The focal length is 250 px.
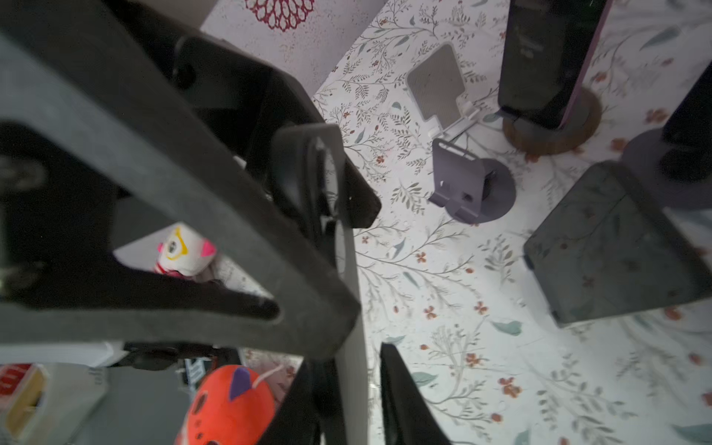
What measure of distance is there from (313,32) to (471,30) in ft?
1.11

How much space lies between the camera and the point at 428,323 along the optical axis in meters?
0.29

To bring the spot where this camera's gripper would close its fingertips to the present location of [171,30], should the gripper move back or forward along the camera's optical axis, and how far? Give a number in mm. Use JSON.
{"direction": "back", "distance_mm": 26}

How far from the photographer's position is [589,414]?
0.21 m

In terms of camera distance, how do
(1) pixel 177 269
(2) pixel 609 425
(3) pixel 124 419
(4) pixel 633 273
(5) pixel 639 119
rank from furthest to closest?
(3) pixel 124 419, (1) pixel 177 269, (5) pixel 639 119, (2) pixel 609 425, (4) pixel 633 273

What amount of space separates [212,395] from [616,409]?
40.0cm

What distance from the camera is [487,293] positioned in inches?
10.66

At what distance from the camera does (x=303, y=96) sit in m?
0.12

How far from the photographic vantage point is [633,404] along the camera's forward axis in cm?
19.8

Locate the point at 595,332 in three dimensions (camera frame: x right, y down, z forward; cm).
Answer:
(21.5, 9.7, 22.1)

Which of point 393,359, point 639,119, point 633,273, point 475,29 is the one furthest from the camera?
point 475,29

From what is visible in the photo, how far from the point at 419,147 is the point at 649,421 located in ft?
1.09

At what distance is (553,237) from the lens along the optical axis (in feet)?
0.63

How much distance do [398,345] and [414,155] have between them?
0.807ft

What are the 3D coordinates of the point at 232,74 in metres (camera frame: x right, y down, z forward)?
(-0.046, -0.050, 0.094)

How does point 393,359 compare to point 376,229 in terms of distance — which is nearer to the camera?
point 393,359

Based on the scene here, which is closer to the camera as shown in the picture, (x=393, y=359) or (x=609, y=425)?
(x=393, y=359)

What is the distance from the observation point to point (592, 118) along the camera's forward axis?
274mm

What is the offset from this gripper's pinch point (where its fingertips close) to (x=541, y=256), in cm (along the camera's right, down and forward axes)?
(16.6, -1.7, 12.4)

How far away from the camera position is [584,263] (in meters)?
0.17

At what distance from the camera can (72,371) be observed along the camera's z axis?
529 millimetres

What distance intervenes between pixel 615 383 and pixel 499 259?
4.84 inches

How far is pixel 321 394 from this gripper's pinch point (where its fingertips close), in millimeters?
32

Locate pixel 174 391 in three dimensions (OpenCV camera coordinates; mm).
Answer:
(-330, 302, 458)

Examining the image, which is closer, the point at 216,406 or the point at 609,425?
the point at 609,425

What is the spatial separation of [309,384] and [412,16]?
23.47 inches

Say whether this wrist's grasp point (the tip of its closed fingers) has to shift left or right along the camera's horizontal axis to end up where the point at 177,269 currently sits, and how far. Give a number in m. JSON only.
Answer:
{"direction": "left", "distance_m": 0.332}
